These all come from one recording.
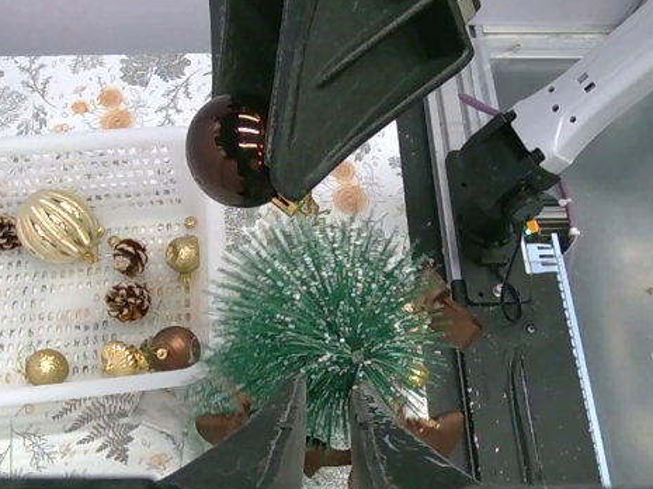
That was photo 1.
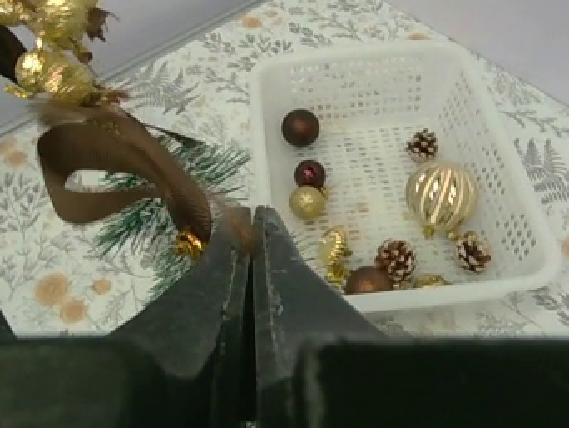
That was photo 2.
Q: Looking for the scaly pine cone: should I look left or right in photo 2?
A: Right.
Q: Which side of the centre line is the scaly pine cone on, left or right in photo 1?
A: Left.
